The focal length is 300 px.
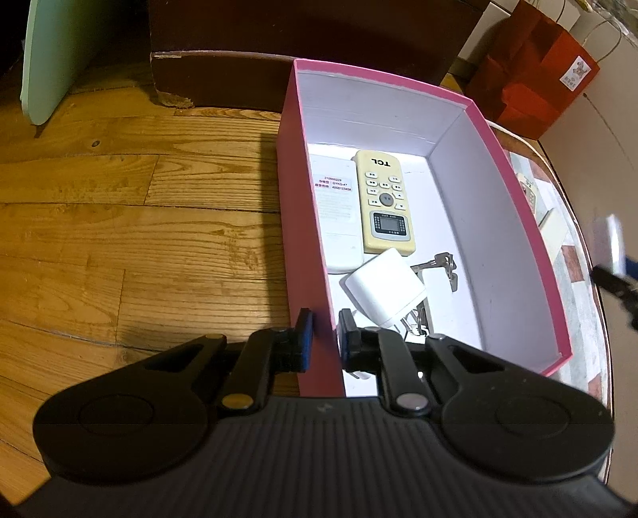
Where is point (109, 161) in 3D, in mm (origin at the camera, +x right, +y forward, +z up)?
(-238, 262, 96)

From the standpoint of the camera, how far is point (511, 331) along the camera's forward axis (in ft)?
0.774

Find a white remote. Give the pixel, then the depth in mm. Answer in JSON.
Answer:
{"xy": [337, 211], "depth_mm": 273}

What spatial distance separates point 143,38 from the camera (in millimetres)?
361

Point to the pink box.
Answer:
(307, 247)

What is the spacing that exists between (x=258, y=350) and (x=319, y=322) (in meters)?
0.067

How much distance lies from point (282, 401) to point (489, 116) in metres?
0.599

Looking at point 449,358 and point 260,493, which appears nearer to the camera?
point 260,493

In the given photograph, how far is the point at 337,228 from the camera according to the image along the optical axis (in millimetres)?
267

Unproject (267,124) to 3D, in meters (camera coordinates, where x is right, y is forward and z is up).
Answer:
(-0.065, 0.331, 0.146)

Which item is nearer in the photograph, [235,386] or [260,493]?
[260,493]

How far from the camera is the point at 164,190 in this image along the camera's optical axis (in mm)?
265

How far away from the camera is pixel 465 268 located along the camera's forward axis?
0.304 m

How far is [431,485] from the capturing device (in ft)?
0.119

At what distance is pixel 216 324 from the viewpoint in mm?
229

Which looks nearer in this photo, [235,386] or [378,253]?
[235,386]

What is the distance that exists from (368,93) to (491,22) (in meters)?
0.432

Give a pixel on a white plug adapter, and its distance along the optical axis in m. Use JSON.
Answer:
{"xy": [385, 291], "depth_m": 0.238}

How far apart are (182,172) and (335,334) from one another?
24.1cm

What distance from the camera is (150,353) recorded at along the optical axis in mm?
203

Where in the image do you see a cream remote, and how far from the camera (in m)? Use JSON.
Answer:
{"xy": [385, 201], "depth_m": 0.291}
